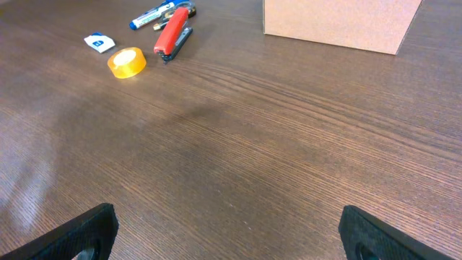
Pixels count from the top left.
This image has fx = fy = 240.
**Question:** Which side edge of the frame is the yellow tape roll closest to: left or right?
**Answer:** left

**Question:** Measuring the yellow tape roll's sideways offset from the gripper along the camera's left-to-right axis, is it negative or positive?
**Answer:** negative

